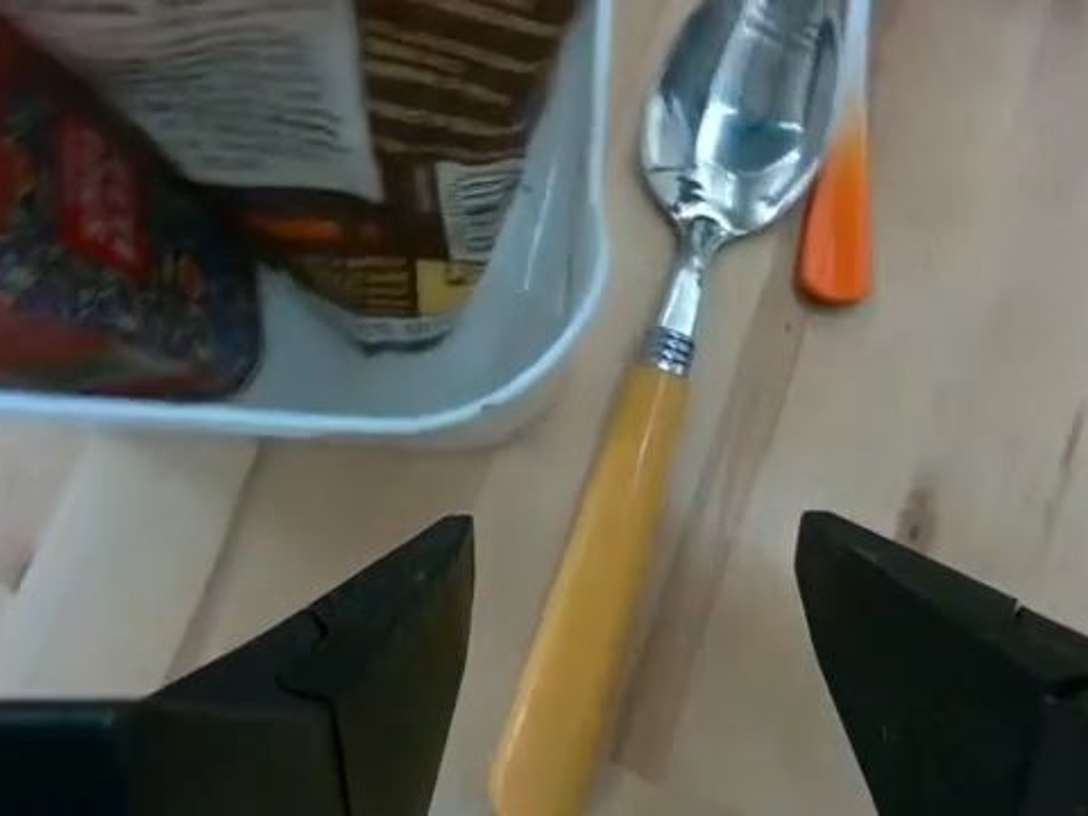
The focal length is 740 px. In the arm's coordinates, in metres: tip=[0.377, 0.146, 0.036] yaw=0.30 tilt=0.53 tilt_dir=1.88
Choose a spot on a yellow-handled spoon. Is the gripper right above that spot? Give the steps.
Yellow-handled spoon: at (601, 567)
Spot straight below the gripper: (622, 545)
Offset right in the image ~ -0.004 m
Offset up in the image ~ -0.005 m
Image right, in the arm's axes = (cos(yaw), sin(yaw)) = (cos(0.30), sin(0.30)) = (0.955, 0.296)
Image up, in the arm's axes = (-sin(yaw), cos(yaw)) = (-0.296, 0.955)
Move = offset right * image right + offset up * image up = -0.004 * (0.955, 0.296) + (-0.005) * (-0.296, 0.955) = (-0.002, -0.006) m
New position = tip + move = (0.377, 0.146) + (-0.002, -0.006) = (0.375, 0.140) m
Distance to move = sqrt((-0.002)**2 + (-0.006)**2) = 0.006 m
Lined up (within 0.02 m)? 0.006 < 0.02, so yes
